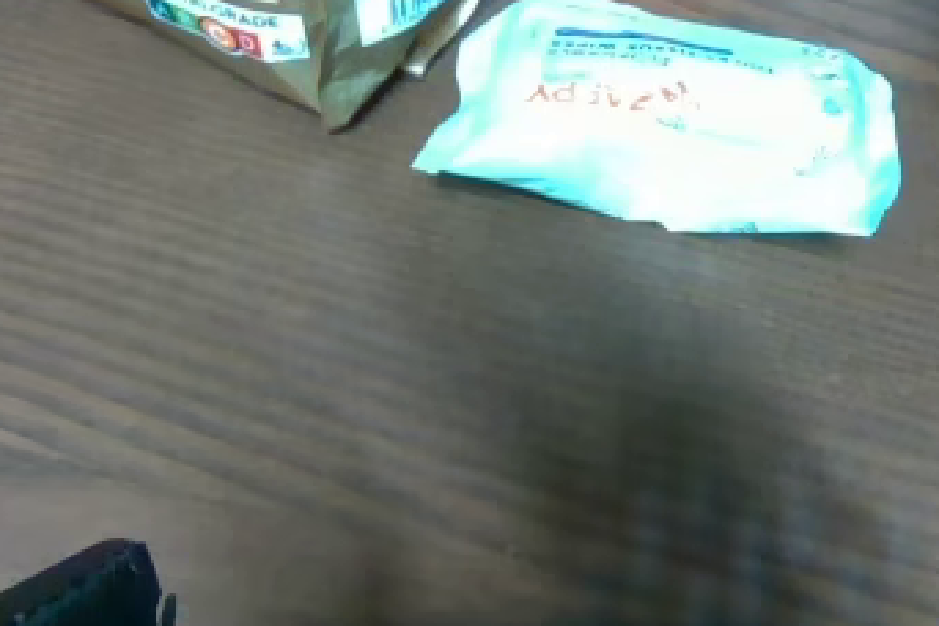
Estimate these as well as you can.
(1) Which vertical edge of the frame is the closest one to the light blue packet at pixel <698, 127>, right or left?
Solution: Right
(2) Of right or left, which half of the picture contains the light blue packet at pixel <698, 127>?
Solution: Right
